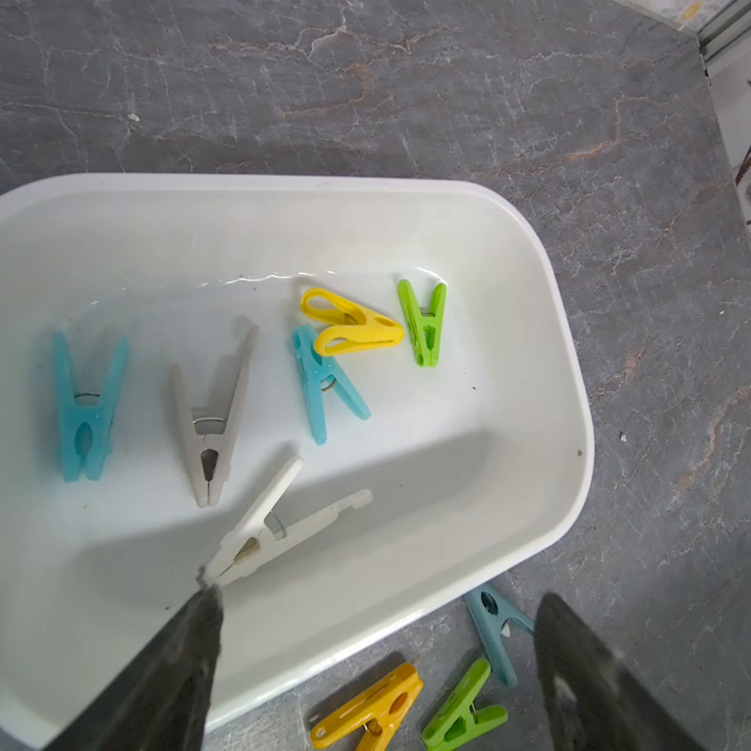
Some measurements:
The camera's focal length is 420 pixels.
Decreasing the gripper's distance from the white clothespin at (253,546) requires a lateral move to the left.
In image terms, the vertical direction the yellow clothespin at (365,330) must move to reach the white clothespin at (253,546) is down.
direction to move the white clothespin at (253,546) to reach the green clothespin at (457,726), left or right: right
